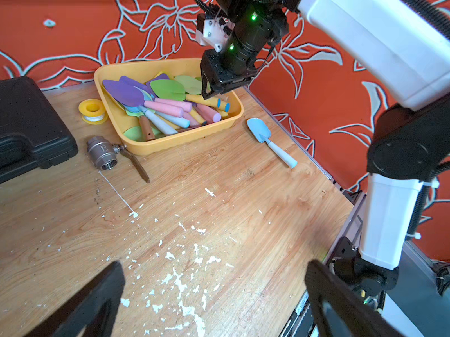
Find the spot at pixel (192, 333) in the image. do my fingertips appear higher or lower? higher
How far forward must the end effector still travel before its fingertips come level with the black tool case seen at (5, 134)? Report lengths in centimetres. 25.4 cm
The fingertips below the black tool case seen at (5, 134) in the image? yes
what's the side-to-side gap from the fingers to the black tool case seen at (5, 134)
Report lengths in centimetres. left: 36.5 cm
